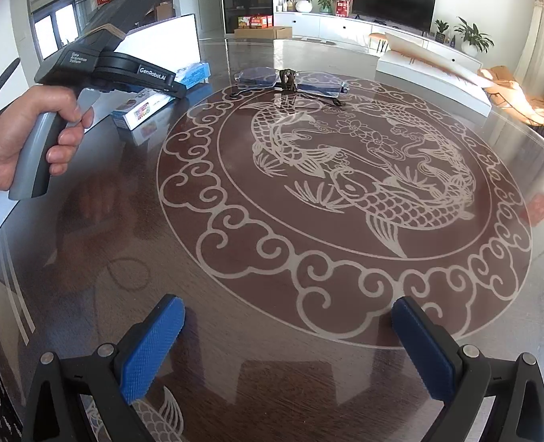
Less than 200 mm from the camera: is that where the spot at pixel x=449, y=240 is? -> yes
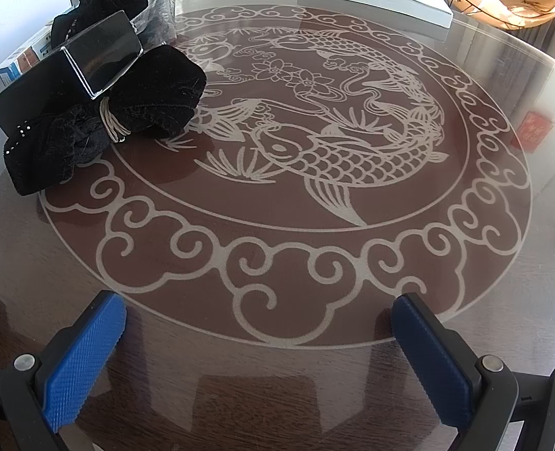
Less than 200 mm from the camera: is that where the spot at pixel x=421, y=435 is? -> yes
